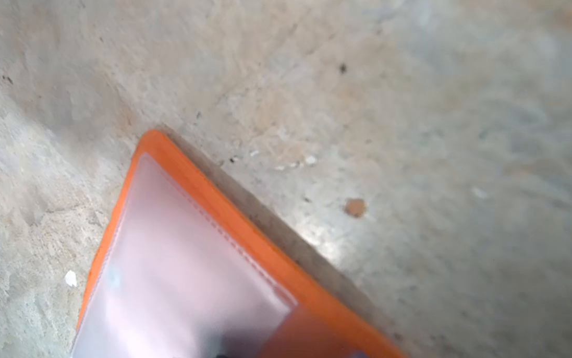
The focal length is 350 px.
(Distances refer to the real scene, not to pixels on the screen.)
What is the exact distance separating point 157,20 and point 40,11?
60 mm

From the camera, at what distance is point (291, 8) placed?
72mm

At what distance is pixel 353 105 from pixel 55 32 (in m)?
0.10

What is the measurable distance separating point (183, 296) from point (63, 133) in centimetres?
7.3

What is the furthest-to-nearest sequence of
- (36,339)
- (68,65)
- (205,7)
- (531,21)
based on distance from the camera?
(36,339) > (68,65) > (205,7) > (531,21)

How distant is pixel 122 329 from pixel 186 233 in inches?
1.98

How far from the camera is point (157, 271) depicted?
99mm

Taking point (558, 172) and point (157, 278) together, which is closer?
point (558, 172)

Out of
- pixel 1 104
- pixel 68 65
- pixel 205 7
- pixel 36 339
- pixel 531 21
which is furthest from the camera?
pixel 36 339

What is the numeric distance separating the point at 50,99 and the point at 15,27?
0.03 m

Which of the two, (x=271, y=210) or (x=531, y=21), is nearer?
(x=531, y=21)

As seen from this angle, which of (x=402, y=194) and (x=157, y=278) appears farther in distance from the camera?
(x=157, y=278)

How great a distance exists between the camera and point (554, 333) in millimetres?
66

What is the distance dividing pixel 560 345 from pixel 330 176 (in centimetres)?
4.1

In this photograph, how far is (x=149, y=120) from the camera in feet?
0.31

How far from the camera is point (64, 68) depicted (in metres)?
0.11

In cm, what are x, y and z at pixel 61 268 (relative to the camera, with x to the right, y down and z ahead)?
(-9.5, 3.6, 13.0)

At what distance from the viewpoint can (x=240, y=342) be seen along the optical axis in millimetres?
89

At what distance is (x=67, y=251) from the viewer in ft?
0.41

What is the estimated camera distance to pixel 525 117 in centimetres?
6.2

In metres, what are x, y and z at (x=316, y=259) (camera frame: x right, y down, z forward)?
(0.005, 0.016, 0.080)

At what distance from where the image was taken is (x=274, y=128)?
78 mm

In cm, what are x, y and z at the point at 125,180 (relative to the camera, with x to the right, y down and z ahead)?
(-4.9, 0.1, 9.9)
